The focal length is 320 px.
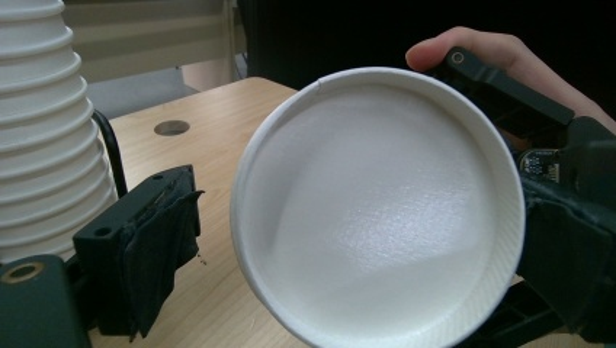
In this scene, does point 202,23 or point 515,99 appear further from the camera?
point 202,23

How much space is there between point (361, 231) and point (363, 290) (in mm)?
16

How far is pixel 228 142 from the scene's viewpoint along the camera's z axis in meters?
0.438

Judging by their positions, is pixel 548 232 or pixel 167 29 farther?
pixel 167 29

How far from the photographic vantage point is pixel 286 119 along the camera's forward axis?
0.072 meters

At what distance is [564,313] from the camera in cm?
6.8

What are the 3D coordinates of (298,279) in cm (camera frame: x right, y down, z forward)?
(-0.3, 2.9, 8.6)

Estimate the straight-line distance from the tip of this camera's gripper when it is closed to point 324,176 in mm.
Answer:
37

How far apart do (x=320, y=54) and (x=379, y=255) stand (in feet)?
4.710

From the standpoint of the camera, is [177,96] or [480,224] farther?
[177,96]

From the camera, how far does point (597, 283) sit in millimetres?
60

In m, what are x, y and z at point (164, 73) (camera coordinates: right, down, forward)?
(-1.135, -0.804, 2.494)

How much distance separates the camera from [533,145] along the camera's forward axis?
0.451 feet

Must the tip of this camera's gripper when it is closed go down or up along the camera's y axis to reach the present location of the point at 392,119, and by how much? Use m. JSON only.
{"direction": "up", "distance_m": 0.021}

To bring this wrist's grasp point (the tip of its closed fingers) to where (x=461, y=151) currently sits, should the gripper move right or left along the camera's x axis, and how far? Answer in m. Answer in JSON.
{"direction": "right", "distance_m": 0.029}

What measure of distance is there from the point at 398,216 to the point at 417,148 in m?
0.022

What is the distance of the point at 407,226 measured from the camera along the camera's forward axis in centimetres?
9.1

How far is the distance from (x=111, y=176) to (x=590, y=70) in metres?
1.099

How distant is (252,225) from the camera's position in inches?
3.22

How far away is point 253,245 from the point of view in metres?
0.081

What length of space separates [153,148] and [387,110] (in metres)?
0.404

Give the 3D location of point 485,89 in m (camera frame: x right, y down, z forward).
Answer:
(0.072, -0.034, 0.126)

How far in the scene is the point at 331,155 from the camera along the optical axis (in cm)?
7.8

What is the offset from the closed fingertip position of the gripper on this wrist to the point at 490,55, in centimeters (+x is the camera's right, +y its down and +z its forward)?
(6.9, -5.9, 2.1)

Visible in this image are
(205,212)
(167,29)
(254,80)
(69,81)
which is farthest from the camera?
(167,29)

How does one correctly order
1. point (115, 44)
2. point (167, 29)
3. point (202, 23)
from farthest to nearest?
point (202, 23), point (167, 29), point (115, 44)
